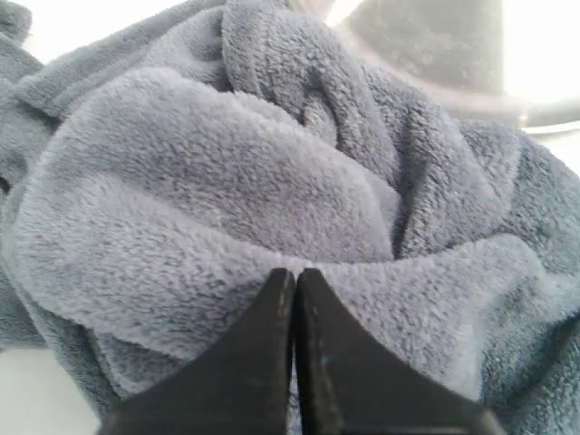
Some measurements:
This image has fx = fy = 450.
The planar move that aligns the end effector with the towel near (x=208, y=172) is 2.9 cm to the left and 2.9 cm up.
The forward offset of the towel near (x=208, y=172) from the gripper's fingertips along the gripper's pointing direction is 4.6 cm.
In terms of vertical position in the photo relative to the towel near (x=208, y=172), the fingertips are further down.
